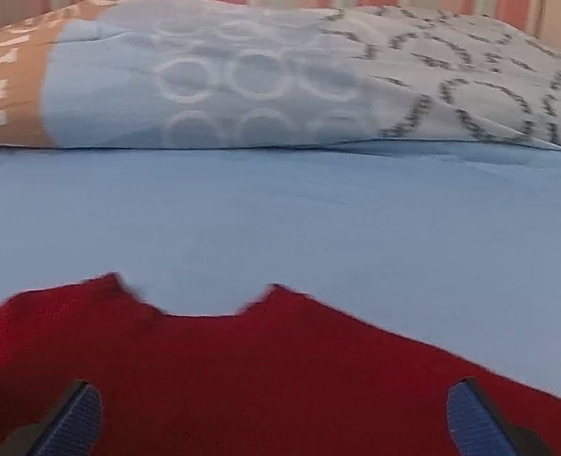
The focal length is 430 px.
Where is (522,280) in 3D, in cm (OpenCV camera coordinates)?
(24.3, 4.8, 37.7)

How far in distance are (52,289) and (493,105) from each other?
62.5cm

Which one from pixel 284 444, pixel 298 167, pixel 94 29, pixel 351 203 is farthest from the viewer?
pixel 94 29

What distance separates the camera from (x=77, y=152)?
591 millimetres

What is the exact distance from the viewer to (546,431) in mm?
232

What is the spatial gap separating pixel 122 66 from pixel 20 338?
433 mm

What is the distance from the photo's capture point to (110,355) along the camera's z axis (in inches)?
10.87

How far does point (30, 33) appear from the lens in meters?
0.627

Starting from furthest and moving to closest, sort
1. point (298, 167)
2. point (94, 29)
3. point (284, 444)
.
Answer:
point (94, 29) → point (298, 167) → point (284, 444)

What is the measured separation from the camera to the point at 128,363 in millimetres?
272

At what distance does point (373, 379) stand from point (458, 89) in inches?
19.28

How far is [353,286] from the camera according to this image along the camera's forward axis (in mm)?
365

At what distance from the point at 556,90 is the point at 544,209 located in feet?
1.117

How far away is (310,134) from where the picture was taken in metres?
0.576

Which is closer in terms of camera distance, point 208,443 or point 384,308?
point 208,443

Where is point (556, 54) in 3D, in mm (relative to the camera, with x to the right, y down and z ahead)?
(681, -445, 832)

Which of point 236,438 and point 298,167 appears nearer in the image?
point 236,438

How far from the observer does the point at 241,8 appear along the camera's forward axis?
838 millimetres

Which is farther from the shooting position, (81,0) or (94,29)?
(81,0)

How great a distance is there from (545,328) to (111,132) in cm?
58.9

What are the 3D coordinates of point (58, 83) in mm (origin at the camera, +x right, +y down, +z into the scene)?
(-334, -227, 560)

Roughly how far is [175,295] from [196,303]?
0.073 ft

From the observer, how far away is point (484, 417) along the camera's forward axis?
90 millimetres
